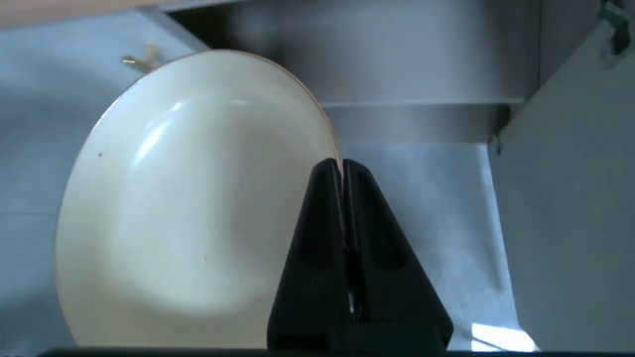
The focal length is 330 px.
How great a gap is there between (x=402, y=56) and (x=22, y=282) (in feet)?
2.68

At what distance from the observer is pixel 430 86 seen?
1.689 ft

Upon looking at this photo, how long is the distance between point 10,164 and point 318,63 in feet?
1.92

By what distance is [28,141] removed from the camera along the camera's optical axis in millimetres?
595

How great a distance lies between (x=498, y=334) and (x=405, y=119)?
0.60 metres

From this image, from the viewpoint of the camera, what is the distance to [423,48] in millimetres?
518

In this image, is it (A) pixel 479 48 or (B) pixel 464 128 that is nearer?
(A) pixel 479 48

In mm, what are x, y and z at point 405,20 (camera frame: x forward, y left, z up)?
(527, -144, 261)

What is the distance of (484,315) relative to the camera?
0.84 m

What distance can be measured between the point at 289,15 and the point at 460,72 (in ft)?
1.02

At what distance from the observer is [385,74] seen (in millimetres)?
538

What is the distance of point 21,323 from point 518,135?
3.190 feet

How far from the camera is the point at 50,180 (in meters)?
0.64

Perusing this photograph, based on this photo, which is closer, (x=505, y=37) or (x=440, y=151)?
(x=505, y=37)

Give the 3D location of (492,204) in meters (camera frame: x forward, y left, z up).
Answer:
(0.846, -0.460, -0.068)

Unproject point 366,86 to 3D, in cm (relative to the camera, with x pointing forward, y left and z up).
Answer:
(54.8, -8.4, 15.7)

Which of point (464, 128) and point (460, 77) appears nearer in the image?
point (460, 77)

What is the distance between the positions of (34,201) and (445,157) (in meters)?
0.95

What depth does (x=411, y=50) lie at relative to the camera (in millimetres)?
524

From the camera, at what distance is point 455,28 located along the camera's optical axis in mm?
503

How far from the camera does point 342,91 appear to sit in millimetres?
560
